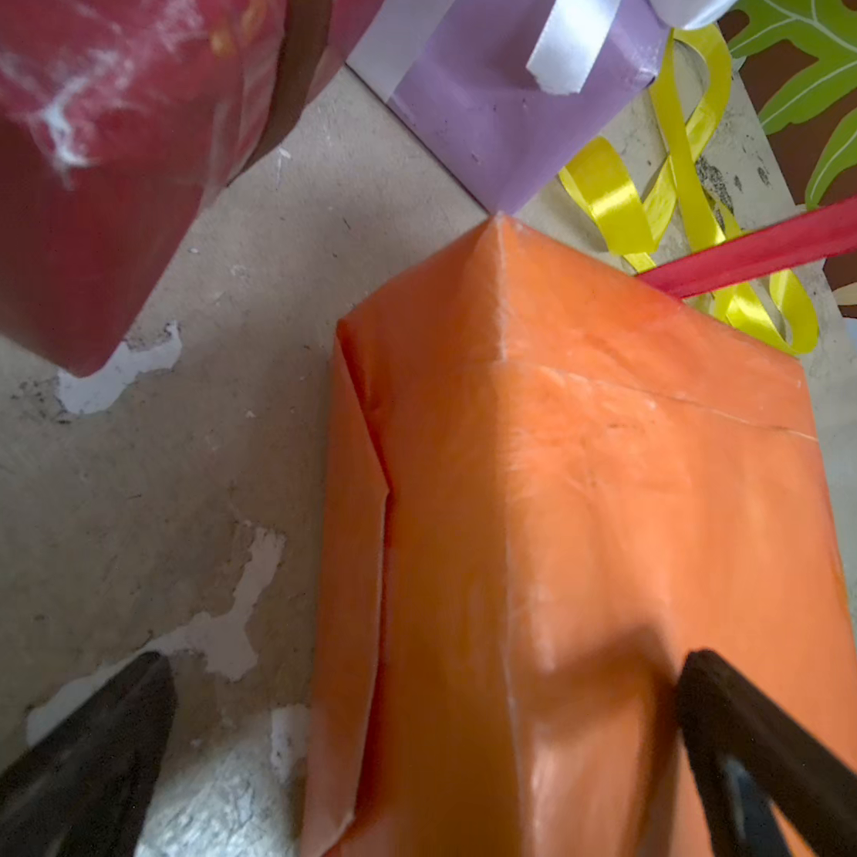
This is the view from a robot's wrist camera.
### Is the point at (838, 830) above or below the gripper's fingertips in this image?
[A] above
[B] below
B

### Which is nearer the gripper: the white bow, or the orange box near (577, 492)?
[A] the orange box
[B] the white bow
A

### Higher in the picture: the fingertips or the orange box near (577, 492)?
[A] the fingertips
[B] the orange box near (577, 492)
B

